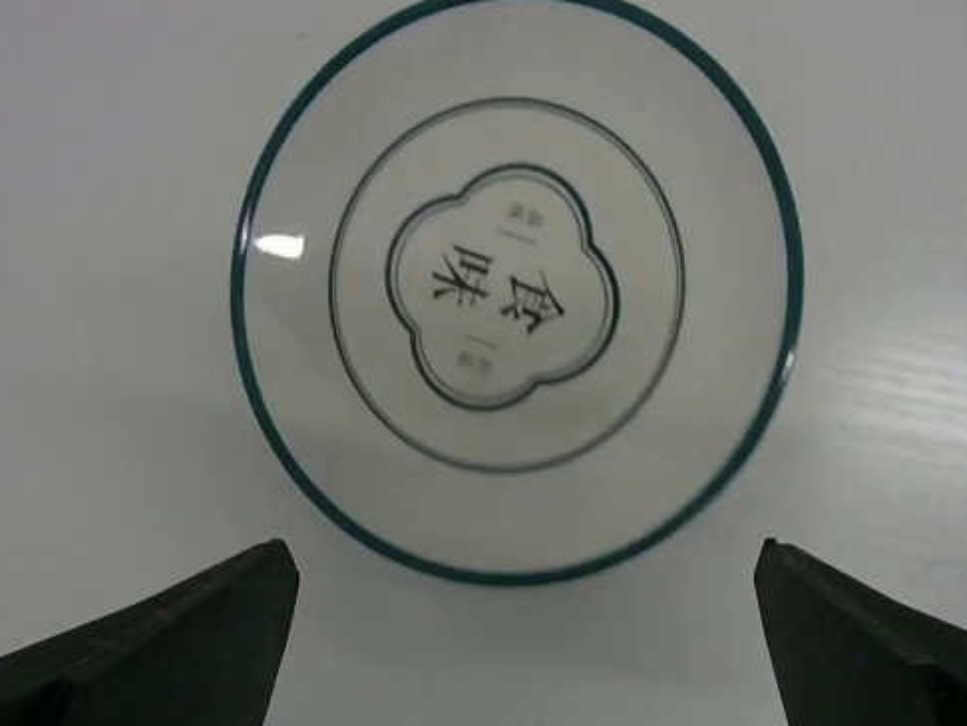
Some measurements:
1. How far is the fingertip position from the plain pale plate at (516, 277)?
13.1 centimeters
